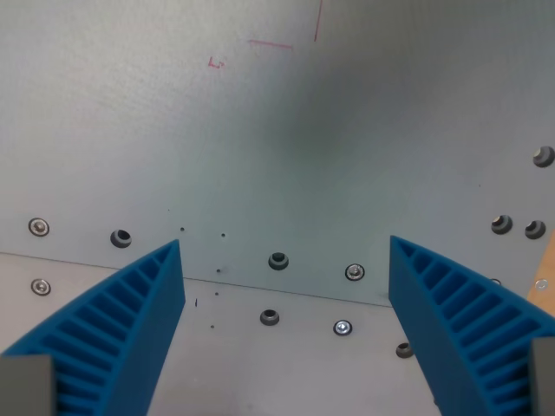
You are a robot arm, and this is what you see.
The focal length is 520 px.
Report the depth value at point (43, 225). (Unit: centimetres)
46.2 cm
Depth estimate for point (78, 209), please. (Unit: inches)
18.0 in
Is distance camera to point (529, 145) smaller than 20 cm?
No
